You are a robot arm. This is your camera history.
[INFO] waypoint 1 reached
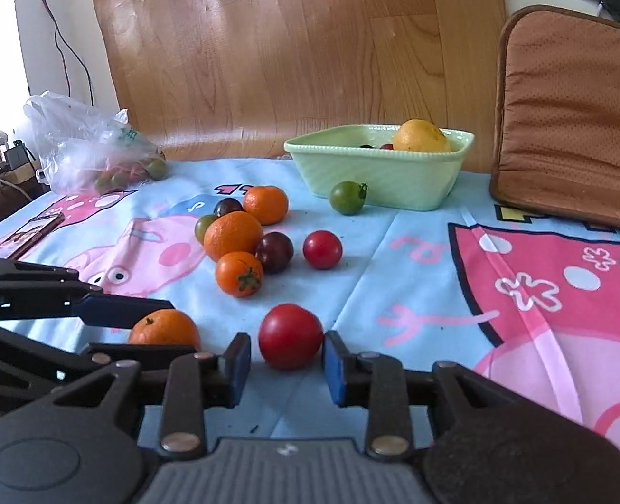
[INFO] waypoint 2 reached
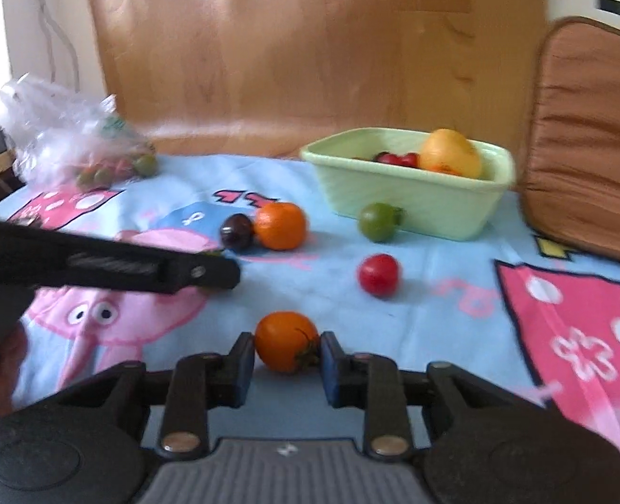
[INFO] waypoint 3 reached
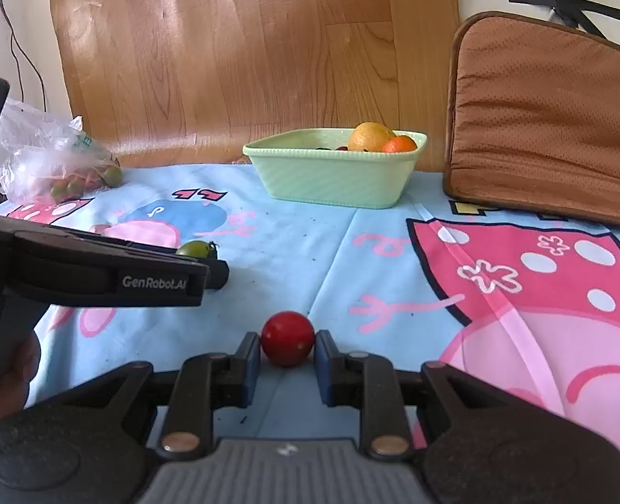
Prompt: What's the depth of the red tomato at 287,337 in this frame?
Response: 135 mm.

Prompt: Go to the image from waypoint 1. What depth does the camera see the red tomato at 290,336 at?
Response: Depth: 138 mm.

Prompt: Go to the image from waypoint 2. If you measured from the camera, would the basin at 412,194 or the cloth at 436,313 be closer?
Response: Pretty sure it's the cloth.

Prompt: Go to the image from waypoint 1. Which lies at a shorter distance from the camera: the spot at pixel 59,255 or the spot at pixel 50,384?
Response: The spot at pixel 50,384, it seems.

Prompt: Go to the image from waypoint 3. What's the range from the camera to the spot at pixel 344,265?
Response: It's 230 mm away.

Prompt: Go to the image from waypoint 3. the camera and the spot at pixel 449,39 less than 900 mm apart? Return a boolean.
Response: true

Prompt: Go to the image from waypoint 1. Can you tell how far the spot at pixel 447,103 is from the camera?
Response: Somewhere near 409 mm.

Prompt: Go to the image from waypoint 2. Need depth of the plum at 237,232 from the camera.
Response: Looks like 240 mm.

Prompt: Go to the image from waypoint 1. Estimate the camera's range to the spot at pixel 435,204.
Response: About 289 mm from the camera.

